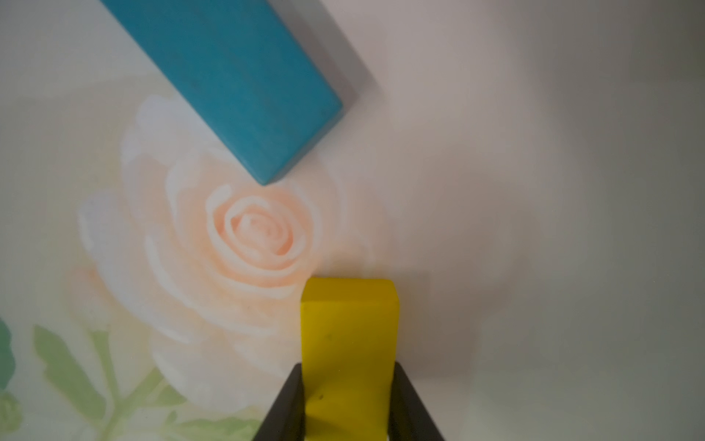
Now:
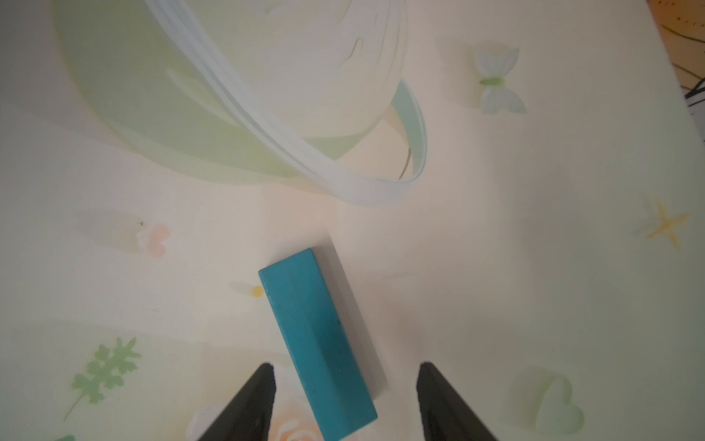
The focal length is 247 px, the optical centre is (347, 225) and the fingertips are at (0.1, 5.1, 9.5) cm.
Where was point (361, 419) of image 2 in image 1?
[311, 117]
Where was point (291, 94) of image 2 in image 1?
out of view
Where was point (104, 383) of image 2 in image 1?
out of view
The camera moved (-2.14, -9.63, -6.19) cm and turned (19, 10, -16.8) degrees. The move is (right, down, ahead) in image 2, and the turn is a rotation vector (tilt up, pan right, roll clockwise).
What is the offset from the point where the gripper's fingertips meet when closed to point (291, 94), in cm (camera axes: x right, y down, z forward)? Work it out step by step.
In image 1: out of view, so can't triangulate
Depth by eye ≈ 14.8 cm
Right of the camera ≈ -3.3 cm
Down from the camera ≈ -7.3 cm
From the fingertips = (right, down, depth) - fingertips = (-3.3, -7.3, 14.8) - (0.1, 5.1, 9.5) = (-3.4, -12.4, 5.3) cm
Is that point where the fingertips would close? no
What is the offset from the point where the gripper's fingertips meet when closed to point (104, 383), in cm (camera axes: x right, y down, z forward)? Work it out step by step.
In image 1: out of view, so can't triangulate
Depth by eye ≈ 12.9 cm
Right of the camera ≈ -12.7 cm
Down from the camera ≈ 7.7 cm
From the fingertips = (right, down, depth) - fingertips = (-12.7, 7.7, 12.9) - (0.1, 5.1, 9.5) = (-12.8, 2.6, 3.4) cm
Is that point where the fingertips would close? no
